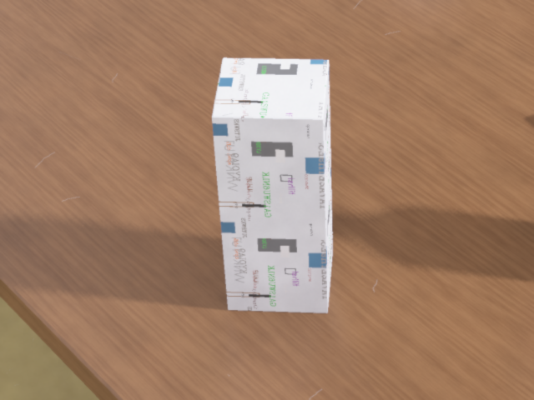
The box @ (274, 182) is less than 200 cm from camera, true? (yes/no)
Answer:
Yes.
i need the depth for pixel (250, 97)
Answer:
106.6 cm or so.
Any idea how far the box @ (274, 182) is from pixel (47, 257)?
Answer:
About 24.0 cm.
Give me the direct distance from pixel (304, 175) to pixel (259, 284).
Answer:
Somewhere around 11.6 cm.
